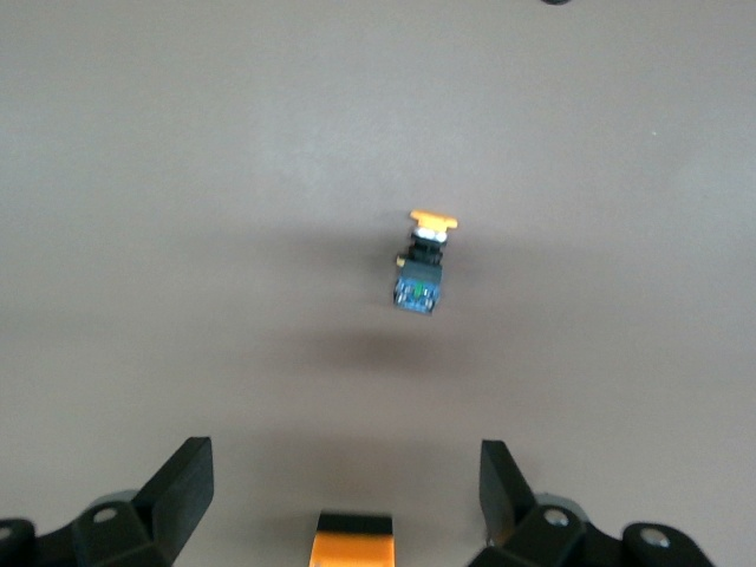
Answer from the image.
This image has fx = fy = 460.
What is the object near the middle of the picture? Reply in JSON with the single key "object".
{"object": "push-button switch"}
The button at [425, 264] sideways from the fingers: how far? [m] Just the number. Positive means right.
+0.049
distance from camera to the button at [425, 264]? [m] Just the number.
0.369
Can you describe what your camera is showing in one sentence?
A small push-button switch with a yellow-orange cap and a blue base lies on a plain grey surface, with parts of my gripper along the bottom edge.
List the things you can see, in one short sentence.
I can see a push-button switch, a grey surface, my black and orange gripper parts, and the edge of something dark at the top.
